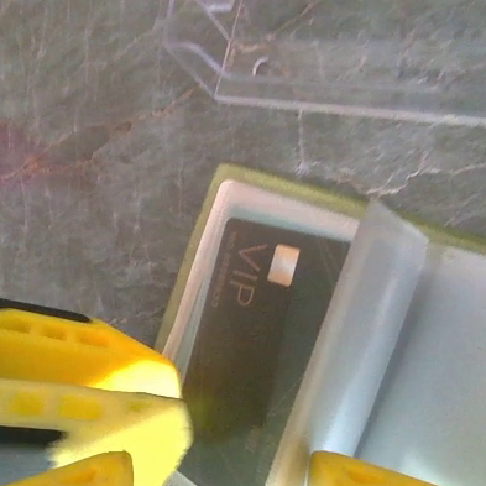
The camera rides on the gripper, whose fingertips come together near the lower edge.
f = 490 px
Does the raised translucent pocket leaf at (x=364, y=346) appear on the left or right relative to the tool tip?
Pretty sure it's right.

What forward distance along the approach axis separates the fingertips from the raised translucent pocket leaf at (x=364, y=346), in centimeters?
3.4 centimeters ahead.

